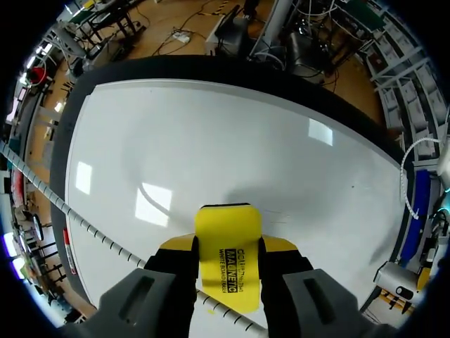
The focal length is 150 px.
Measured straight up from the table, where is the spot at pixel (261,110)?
0.0 cm
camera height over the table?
17.2 cm
